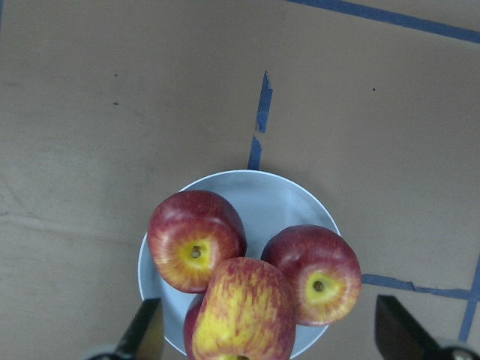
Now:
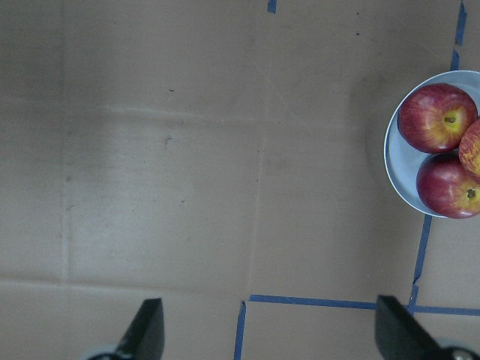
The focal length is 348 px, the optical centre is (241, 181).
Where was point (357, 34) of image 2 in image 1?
[115, 103]
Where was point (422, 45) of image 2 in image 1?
[209, 127]
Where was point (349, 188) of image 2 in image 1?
[103, 313]
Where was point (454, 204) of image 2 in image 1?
out of view
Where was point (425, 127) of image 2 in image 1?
[157, 259]
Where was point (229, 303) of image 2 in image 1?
out of view
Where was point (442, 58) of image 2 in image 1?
[236, 148]
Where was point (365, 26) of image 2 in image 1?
[127, 94]
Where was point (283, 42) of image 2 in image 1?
[8, 104]
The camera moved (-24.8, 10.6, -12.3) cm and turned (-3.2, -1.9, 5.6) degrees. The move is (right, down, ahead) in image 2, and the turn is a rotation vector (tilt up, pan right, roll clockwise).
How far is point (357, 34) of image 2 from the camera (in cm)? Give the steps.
In image 1: (115, 103)
Lens distortion: small
Corrected for the turn = (115, 103) rotated by (3.2, 1.9, -5.6) degrees = (118, 96)
Shift in x = 118 - 357 = -239 px
Pixels from centre = 118 - 241 = -123 px
Depth = (focal length × move right - pixels from centre × move ahead) / shift = (348 × (-24.8) - (-123) × (-12.3)) / (-239) = (-8630.4 - 1512.9) / (-239) = -10143.3 / (-239) = 42.4 cm
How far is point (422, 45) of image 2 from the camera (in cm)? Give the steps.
In image 1: (209, 127)
Lens distortion: small
Corrected for the turn = (209, 127) rotated by (3.2, 1.9, -5.6) degrees = (214, 110)
Shift in x = 214 - 422 = -208 px
Pixels from centre = 214 - 241 = -27 px
Depth = (focal length × move right - pixels from centre × move ahead) / shift = (348 × (-24.8) - (-27) × (-12.3)) / (-208) = (-8630.4 - 332.1) / (-208) = -8962.5 / (-208) = 43.1 cm
